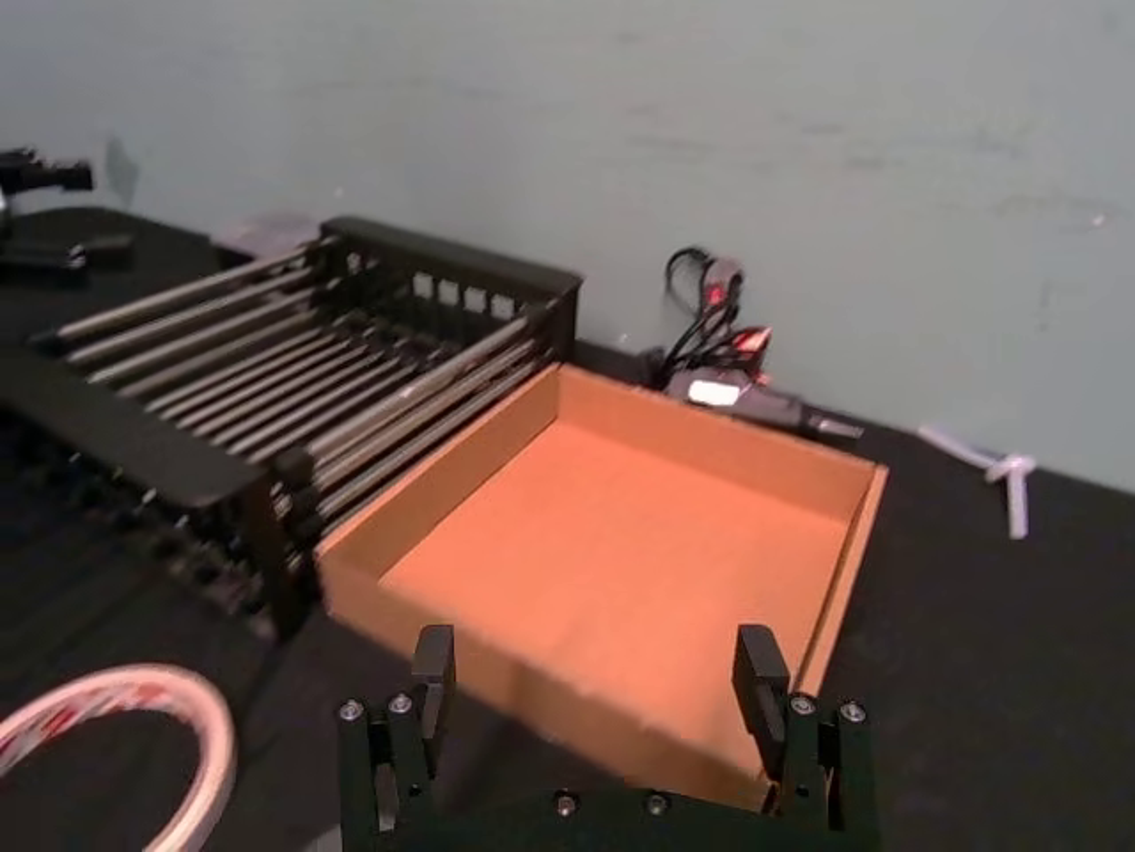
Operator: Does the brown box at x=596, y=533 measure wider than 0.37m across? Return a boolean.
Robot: False
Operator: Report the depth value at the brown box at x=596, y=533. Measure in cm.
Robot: 36.9cm
